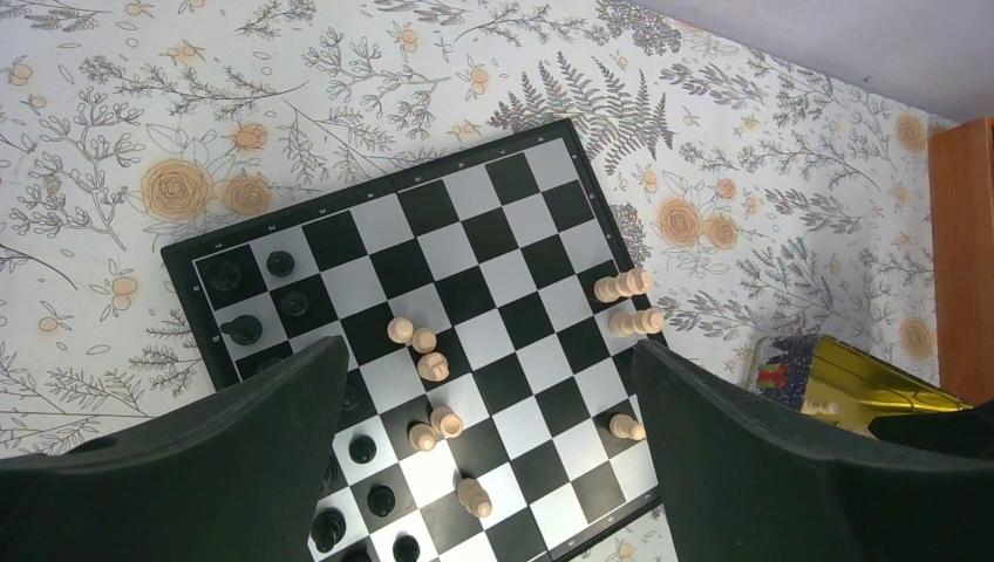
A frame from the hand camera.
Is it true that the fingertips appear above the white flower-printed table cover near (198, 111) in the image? no
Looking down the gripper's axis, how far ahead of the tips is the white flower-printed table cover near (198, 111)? 21 centimeters
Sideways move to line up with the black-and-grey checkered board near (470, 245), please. left: 2 centimeters
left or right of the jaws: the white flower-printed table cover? left
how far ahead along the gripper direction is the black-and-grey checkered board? 16 centimeters
